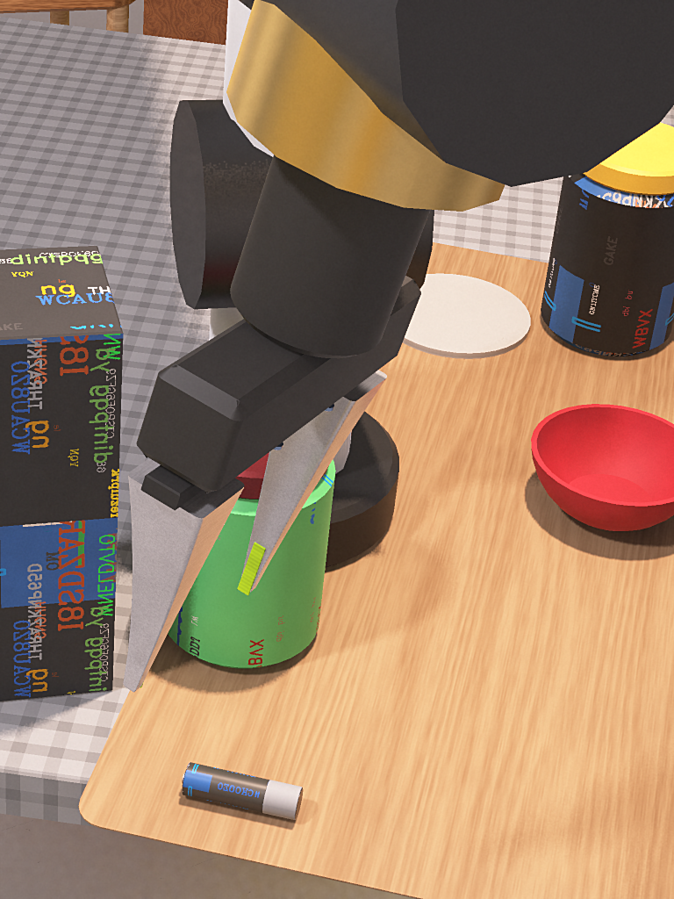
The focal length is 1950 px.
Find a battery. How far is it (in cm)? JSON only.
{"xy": [242, 790], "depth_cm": 82.4}
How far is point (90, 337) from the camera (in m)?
0.775
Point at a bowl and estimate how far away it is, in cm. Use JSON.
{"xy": [607, 465], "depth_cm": 105.6}
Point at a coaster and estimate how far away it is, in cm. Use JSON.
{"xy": [466, 319], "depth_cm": 117.7}
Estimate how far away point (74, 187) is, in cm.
128.1
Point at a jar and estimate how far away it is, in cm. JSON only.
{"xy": [615, 251], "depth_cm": 111.8}
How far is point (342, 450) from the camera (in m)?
0.975
